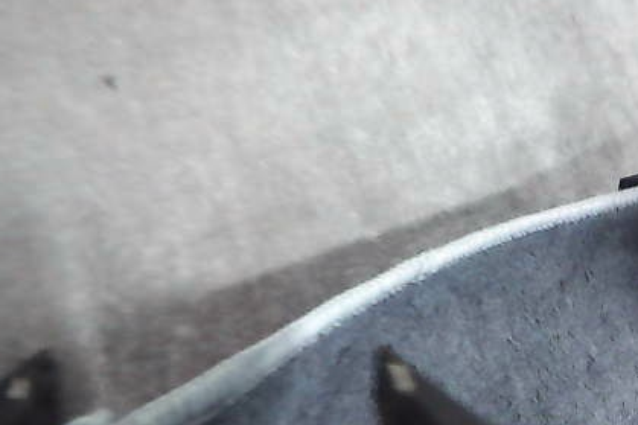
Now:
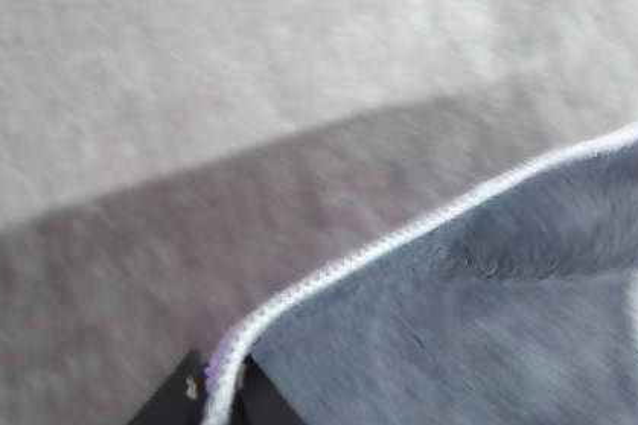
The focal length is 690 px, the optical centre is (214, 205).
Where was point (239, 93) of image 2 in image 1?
[323, 200]
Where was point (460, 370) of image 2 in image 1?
out of view
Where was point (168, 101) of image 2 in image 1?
[256, 211]
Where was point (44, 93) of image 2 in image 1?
[139, 207]
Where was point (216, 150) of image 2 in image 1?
[304, 260]
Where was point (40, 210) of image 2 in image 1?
[136, 333]
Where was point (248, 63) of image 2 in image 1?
[330, 169]
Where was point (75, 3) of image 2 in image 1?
[167, 114]
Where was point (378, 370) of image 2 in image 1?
out of view
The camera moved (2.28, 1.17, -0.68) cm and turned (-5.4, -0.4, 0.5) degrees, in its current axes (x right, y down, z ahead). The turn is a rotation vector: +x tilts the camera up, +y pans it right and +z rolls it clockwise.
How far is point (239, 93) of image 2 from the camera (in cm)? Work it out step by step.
In image 1: (323, 200)
Lens distortion: small
Corrected for the turn = (323, 200) rotated by (5.4, 0.4, -0.5) degrees = (328, 134)
Disparity in x = 328 - 239 = 89 px
Pixels from centre = 328 - 214 = 114 px
Depth = (focal length * move right - pixels from centre * move ahead) / disparity = (690 * 2.28 - 114 * (-0.68)) / 89 = (1573.2 - (-77.52)) / 89 = 1650.72 / 89 = 18.5 cm
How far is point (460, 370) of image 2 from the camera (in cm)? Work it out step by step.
In image 1: out of view, so can't triangulate
Depth ~ 21.2 cm
